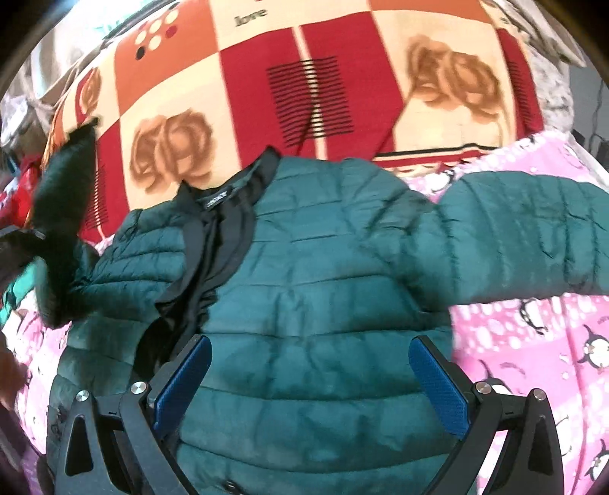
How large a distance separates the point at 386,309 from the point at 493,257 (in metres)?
0.097

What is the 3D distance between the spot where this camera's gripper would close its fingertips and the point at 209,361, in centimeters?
5.7

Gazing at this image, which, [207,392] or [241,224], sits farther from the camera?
[241,224]

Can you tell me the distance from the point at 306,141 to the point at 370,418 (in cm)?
33.3

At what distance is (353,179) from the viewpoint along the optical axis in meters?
0.262

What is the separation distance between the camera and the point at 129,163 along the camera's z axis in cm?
33.4

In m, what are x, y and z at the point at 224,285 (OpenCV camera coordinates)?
(-0.076, 0.015, 0.210)

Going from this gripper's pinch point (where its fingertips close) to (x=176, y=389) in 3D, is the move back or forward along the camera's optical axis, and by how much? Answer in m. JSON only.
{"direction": "back", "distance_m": 0.060}

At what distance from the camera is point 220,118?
0.973 ft

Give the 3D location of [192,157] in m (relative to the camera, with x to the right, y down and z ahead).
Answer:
(-0.189, -0.185, 0.322)

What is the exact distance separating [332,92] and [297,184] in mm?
161

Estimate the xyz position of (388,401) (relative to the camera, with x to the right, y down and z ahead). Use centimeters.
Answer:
(5.1, 8.2, 12.4)

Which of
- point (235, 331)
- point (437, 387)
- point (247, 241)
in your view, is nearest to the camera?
point (437, 387)

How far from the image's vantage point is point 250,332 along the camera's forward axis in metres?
0.173

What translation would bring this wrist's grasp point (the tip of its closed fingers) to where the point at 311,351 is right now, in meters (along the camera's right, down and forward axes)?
(0.003, 0.021, 0.029)

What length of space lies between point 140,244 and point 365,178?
0.320 m

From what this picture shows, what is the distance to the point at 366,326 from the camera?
0.165 metres

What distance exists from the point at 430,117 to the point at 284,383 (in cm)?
39.0

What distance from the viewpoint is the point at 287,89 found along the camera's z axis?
272 millimetres

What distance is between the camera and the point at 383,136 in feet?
0.940

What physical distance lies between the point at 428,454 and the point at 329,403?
7.4 cm

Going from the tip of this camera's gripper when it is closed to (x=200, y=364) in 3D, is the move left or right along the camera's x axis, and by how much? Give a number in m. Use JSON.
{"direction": "left", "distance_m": 0.050}

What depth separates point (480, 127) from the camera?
24.7 cm

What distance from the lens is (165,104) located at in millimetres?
283

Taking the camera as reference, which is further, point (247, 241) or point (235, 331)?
point (247, 241)

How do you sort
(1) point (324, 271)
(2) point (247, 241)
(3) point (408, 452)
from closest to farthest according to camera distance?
(3) point (408, 452), (1) point (324, 271), (2) point (247, 241)
